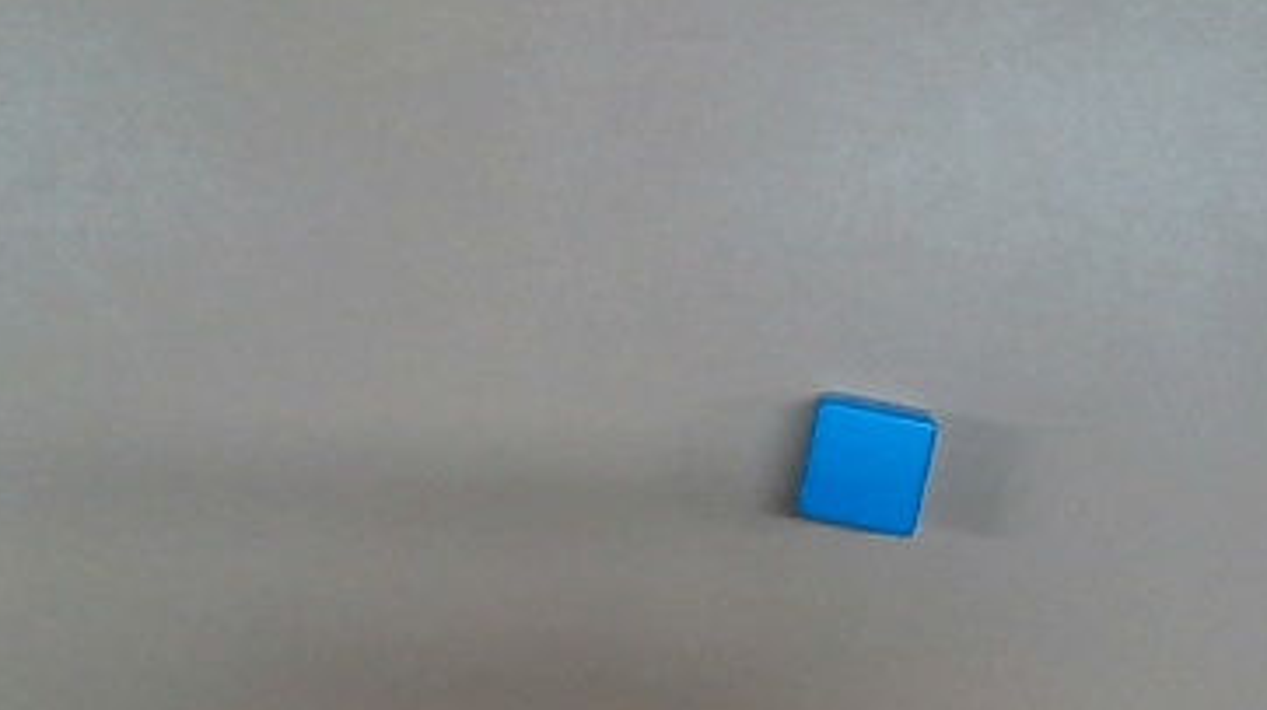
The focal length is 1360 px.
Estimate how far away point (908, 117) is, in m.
0.575
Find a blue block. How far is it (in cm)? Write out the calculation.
Location: (862, 463)
Edges: (857, 525), (879, 405)
Size in the image = sqrt((879 - 857)^2 + (525 - 405)^2) = 122 px
Physical size ≈ 5.0 cm
Depth = focal length * physical size / size in the image = 1360 * 5.0 / 122 = 55.7 cm
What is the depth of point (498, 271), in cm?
60.4
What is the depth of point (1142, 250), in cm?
57.6
